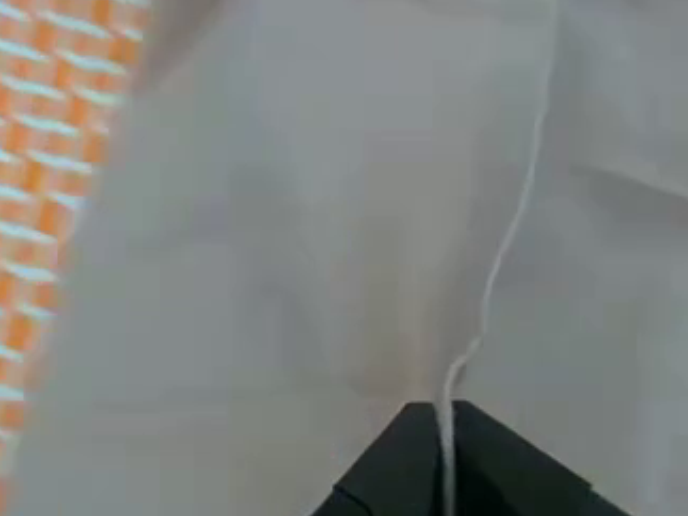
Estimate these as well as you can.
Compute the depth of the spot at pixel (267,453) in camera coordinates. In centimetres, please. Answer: Approximately 21.9 centimetres
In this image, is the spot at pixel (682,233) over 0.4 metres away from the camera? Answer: Nope
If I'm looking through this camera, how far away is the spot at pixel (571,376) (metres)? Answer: Approximately 0.231 metres
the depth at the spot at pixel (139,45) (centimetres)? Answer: Approximately 26.0 centimetres
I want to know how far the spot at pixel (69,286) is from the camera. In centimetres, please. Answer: Approximately 23.1 centimetres
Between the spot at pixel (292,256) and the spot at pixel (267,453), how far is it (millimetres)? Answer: Approximately 67 millimetres
